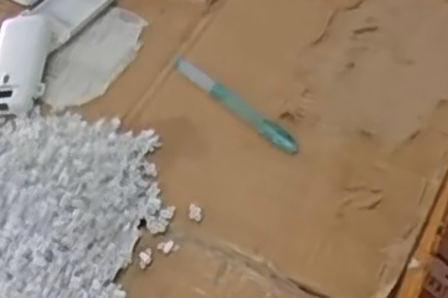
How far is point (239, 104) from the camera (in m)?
0.583
